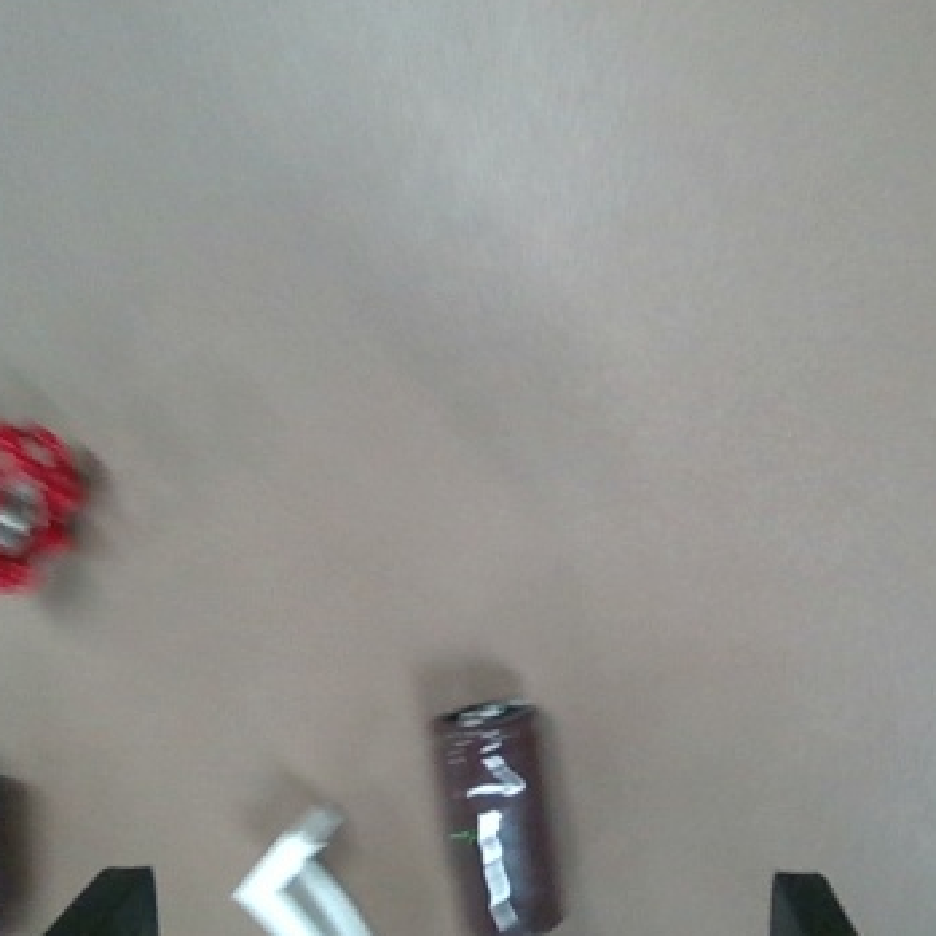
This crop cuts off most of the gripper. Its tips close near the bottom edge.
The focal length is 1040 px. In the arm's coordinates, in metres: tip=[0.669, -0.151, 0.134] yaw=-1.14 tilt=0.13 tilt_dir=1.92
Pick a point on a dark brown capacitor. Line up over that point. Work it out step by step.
Dark brown capacitor: pixel (486, 744)
Spot straight below the gripper: (553, 711)
Error right in the image ~ -0.016 m
Error up in the image ~ -0.004 m
Image right, in the arm's axes = (cos(yaw), sin(yaw)) = (cos(-1.14), sin(-1.14)) = (0.418, -0.909)
Image up, in the arm's axes = (-sin(yaw), cos(yaw)) = (0.909, 0.418)
Move = error right * image right + error up * image up = -0.016 * (0.418, -0.909) + (-0.004) * (0.909, 0.418) = (-0.010, 0.013) m
Target = tip + move = (0.669, -0.151) + (-0.010, 0.013) = (0.659, -0.138) m
Distance to move = sqrt((-0.010)**2 + 0.013**2) = 0.016 m
Lined up already (within 0.02 m)? 0.016 < 0.02, so yes
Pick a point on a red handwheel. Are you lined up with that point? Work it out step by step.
Red handwheel: pixel (12, 484)
Spot straight below the gripper: (553, 711)
Error right in the image ~ -0.144 m
Error up in the image ~ 0.070 m
Image right, in the arm's axes = (cos(yaw), sin(yaw)) = (cos(-1.14), sin(-1.14)) = (0.418, -0.909)
Image up, in the arm's axes = (-sin(yaw), cos(yaw)) = (0.909, 0.418)
Move = error right * image right + error up * image up = -0.144 * (0.418, -0.909) + 0.070 * (0.909, 0.418) = (0.003, 0.160) m
Target = tip + move = (0.669, -0.151) + (0.003, 0.160) = (0.672, 0.009) m
Distance to move = sqrt(0.003**2 + 0.160**2) = 0.160 m
Lined up (within 0.02 m)? 0.160 >= 0.02, so no
